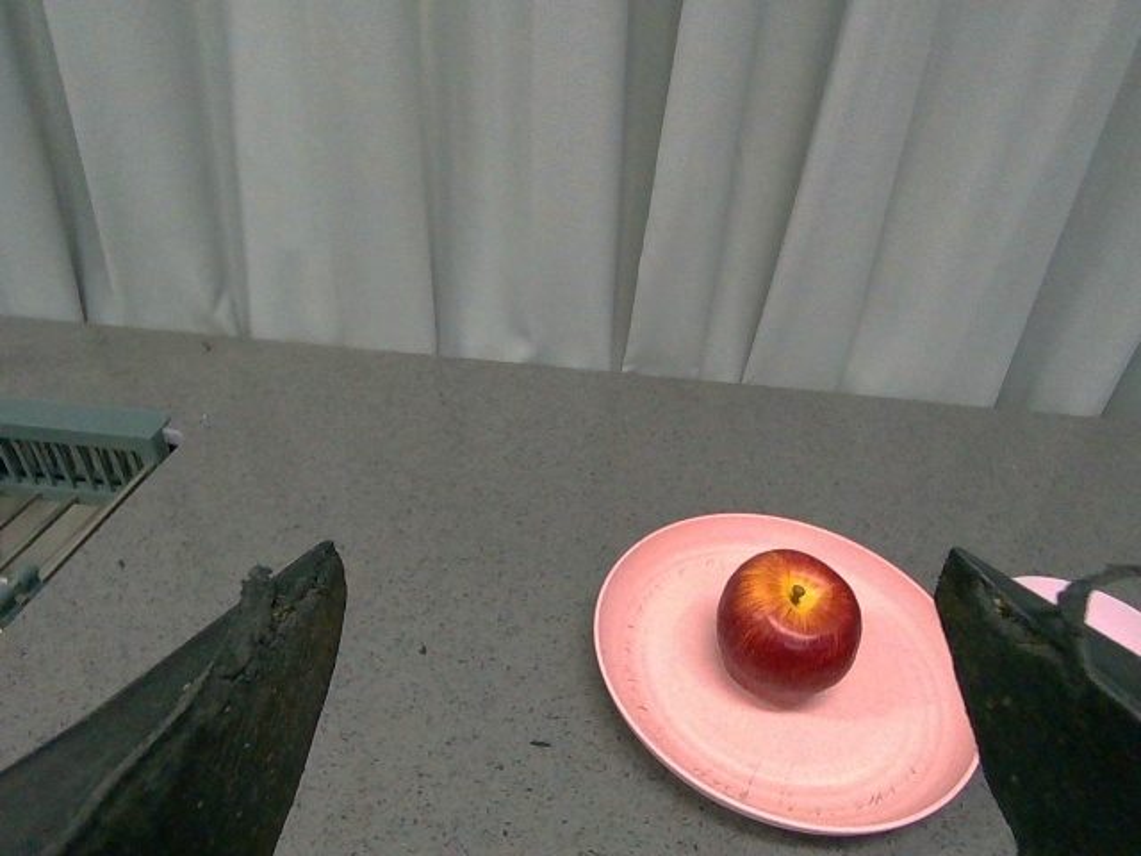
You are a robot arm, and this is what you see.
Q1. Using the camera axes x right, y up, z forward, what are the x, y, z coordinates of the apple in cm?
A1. (11.9, -9.9, 38.3)

